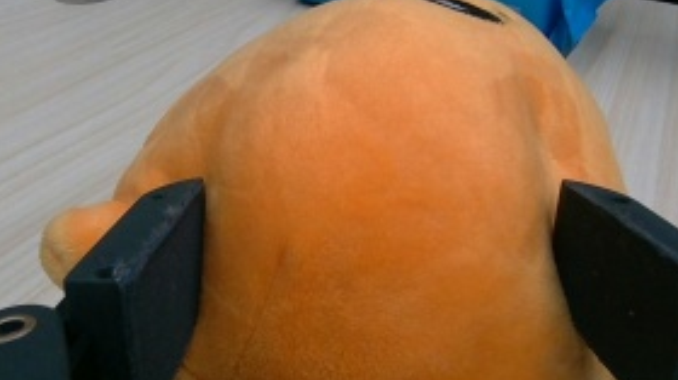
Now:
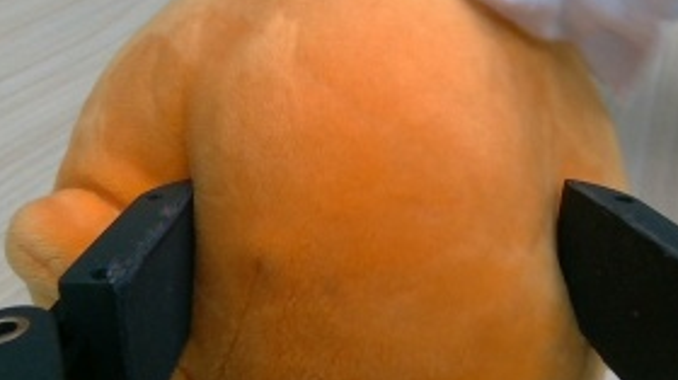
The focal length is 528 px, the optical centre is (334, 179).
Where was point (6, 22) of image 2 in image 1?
[60, 81]
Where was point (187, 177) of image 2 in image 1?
moved
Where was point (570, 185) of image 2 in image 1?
on the gripper
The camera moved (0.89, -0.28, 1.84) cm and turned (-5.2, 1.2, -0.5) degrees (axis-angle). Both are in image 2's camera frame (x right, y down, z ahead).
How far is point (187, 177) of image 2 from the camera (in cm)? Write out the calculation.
Same point in image 1: it moved, so can't triangulate
Depth by eye ≈ 9.1 cm
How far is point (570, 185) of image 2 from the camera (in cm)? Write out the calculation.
Same point in image 1: it moves with the camera, so can't triangulate
Depth by eye ≈ 8.4 cm
